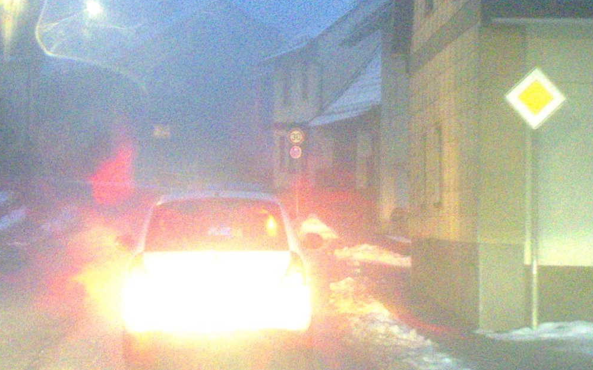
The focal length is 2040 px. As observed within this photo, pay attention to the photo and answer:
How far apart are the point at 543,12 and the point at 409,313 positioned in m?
4.51

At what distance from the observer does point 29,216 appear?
56904mm

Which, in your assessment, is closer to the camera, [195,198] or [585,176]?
[195,198]

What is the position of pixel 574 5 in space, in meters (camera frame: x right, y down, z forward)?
(2.51, -1.61, 18.38)

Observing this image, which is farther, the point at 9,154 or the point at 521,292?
the point at 9,154

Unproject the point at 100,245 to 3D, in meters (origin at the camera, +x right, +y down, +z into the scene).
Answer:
(-1.54, 0.47, 15.94)

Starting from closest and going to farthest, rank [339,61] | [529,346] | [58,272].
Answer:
[58,272]
[529,346]
[339,61]

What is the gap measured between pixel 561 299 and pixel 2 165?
57895mm

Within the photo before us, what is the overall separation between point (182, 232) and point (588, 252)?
4594mm

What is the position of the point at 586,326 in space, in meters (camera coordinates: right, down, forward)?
(2.61, 1.27, 18.37)

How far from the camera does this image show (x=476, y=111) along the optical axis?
68.2 ft

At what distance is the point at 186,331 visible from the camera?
629 inches

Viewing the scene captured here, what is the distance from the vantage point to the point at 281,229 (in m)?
16.0

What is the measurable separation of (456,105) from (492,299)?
4013 mm

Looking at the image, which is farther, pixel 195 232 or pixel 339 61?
pixel 339 61

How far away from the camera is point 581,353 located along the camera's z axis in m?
16.7

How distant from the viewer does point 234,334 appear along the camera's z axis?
15958mm

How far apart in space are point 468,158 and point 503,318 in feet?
9.66

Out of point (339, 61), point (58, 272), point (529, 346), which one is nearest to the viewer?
point (58, 272)

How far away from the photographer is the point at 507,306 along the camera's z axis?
19.0 metres

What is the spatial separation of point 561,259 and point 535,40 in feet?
6.73

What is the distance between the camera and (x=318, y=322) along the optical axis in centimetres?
1602

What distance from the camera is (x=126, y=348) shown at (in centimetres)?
1599
